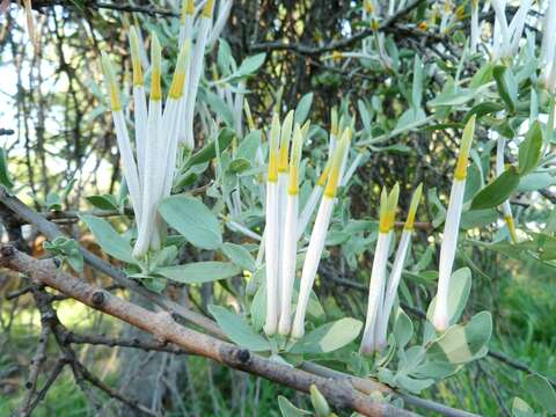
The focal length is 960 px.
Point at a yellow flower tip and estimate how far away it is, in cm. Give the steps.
Location: (295, 160)
Opposite edges: (292, 195), (298, 124)
Apparent size = √((298 - 292)² + (195 - 124)²) = 71 px
Physical size ≈ 1.4 cm
Depth = focal length × physical size / apparent size = 960 × 1.4 / 71 = 18.9 cm
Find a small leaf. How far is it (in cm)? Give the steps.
Location: (199, 271)
Opposite edges: (156, 272), (240, 270)
Apparent size = √((240 - 156)² + (272 - 270)²) = 84 px
Physical size ≈ 1.9 cm
Depth = focal length × physical size / apparent size = 960 × 1.9 / 84 = 21.7 cm
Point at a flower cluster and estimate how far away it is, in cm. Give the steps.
Location: (294, 222)
Opposite edges: (283, 334), (306, 123)
Apparent size = √((306 - 283)² + (334 - 123)²) = 212 px
Physical size ≈ 4.3 cm
Depth = focal length × physical size / apparent size = 960 × 4.3 / 212 = 19.5 cm
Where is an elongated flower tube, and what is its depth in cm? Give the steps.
Location: (152, 155)
Opposite edges: (143, 255), (156, 37)
Apparent size = √((156 - 143)² + (255 - 37)²) = 218 px
Physical size ≈ 4.8 cm
Depth = focal length × physical size / apparent size = 960 × 4.8 / 218 = 21.1 cm
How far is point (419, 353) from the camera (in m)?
0.198
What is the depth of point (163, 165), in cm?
21.3
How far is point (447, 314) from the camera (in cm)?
19.9
